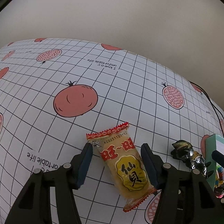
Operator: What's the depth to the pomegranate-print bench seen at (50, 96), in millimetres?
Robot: About 154 mm
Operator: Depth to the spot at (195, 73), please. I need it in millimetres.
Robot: About 300 mm
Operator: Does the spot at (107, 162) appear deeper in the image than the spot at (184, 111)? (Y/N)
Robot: N
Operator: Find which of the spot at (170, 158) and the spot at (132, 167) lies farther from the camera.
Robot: The spot at (170, 158)
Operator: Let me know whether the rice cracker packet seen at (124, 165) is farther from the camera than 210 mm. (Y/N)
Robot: N
